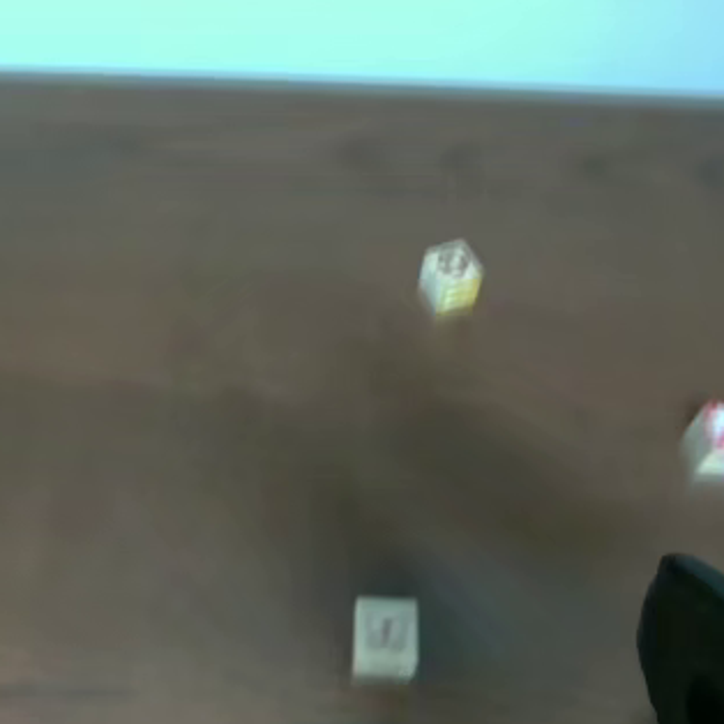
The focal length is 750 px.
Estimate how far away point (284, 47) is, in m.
0.725
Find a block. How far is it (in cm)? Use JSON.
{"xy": [383, 662], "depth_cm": 35.7}
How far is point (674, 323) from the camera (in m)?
0.512
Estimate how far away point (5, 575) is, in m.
0.424
